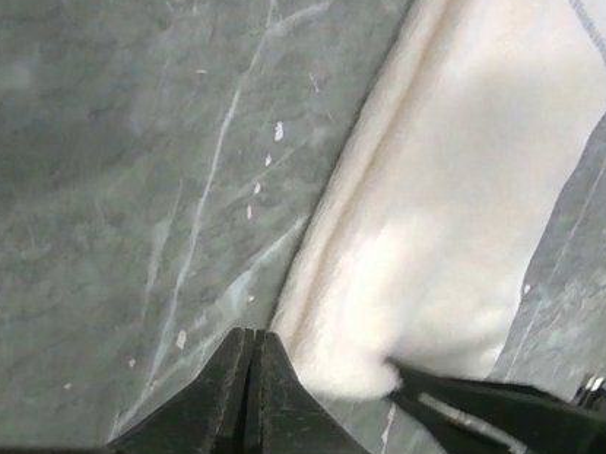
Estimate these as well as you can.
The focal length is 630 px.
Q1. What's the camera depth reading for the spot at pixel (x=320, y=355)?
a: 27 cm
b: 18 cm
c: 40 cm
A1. a

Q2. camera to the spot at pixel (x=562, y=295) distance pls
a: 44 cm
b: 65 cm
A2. a

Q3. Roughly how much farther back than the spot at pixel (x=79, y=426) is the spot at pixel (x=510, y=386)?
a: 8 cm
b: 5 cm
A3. a

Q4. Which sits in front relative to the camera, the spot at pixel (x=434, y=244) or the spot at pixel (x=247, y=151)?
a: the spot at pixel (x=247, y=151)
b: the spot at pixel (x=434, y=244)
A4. a

